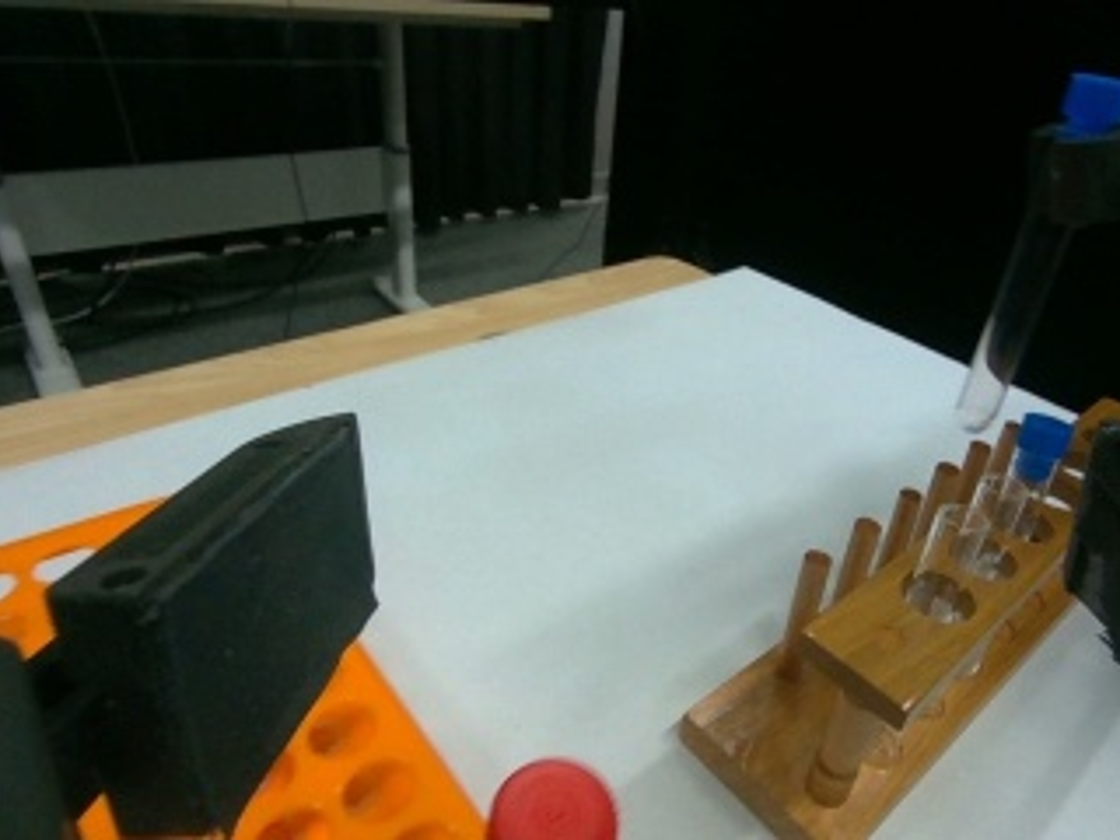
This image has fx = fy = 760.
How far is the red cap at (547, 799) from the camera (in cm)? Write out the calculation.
Physical size ≈ 1.8 cm
Endpoints: (495, 799), (610, 799)
Apparent size = 610 - 495 = 115 px
Distance = focal length · physical size / apparent size = 760 · 1.8 / 115 = 11.9 cm
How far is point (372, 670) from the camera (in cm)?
22.8
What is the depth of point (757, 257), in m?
1.359
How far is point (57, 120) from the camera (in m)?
1.513
